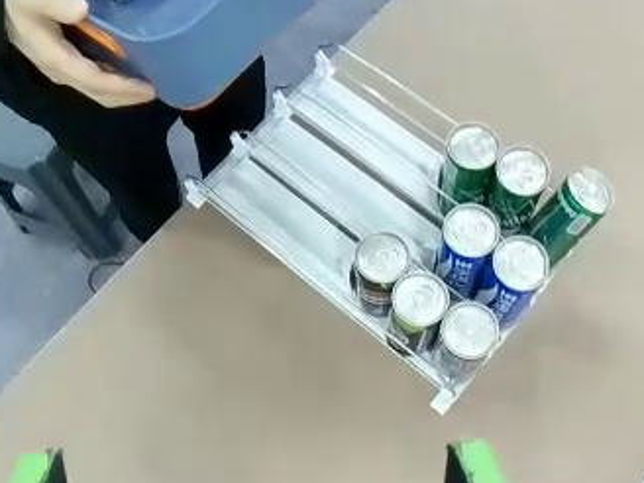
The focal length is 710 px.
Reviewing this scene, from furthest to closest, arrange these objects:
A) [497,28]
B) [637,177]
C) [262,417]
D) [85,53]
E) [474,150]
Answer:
[497,28]
[637,177]
[262,417]
[474,150]
[85,53]

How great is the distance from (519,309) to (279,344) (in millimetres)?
254

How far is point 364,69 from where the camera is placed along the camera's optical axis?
86.6 centimetres

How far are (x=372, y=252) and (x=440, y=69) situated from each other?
1.068 feet

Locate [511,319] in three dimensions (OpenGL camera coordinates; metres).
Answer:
(0.193, -0.078, -0.697)

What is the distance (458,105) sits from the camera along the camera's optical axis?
84.1 centimetres

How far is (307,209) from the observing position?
0.797 m

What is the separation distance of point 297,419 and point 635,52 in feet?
2.093

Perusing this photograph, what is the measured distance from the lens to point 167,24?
59.5 centimetres

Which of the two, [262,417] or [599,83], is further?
[599,83]

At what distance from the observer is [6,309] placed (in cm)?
171.5

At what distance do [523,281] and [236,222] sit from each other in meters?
0.340

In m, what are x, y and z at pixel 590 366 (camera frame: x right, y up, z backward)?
(0.291, -0.133, -0.720)

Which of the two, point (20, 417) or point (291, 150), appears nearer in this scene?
point (20, 417)

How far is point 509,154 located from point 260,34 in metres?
0.265

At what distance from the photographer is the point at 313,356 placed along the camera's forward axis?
29.18 inches

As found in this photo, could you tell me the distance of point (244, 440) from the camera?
0.711m

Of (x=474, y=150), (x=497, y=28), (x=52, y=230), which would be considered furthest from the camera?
(x=52, y=230)

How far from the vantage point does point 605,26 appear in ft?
2.872

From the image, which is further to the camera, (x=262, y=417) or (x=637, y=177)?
(x=637, y=177)

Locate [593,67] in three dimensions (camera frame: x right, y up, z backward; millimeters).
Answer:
(355, 222, -852)

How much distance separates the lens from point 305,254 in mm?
778

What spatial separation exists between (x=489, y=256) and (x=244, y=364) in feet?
0.931
